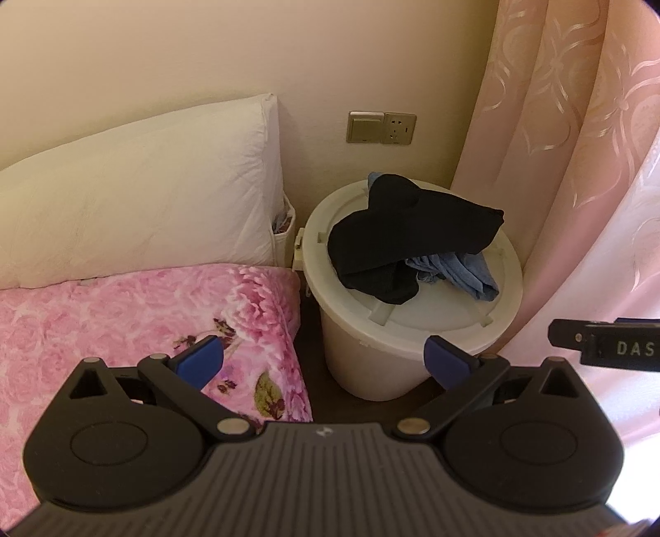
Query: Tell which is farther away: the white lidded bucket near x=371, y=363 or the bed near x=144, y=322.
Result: white lidded bucket
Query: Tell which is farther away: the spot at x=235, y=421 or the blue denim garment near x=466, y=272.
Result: blue denim garment near x=466, y=272
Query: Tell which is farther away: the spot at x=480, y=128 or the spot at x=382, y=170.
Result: spot at x=382, y=170
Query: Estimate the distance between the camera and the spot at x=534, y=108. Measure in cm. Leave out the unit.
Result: 44.9
